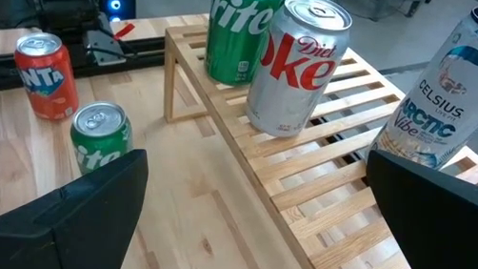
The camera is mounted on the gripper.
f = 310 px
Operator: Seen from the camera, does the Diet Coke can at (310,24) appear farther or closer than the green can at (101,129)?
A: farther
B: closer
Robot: B: closer
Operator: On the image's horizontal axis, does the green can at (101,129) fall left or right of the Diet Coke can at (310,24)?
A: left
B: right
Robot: A: left
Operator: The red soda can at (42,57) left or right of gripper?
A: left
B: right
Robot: A: left
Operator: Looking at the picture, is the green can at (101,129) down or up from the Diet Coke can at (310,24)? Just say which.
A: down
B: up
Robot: A: down
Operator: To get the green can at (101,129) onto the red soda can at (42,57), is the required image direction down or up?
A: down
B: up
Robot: B: up
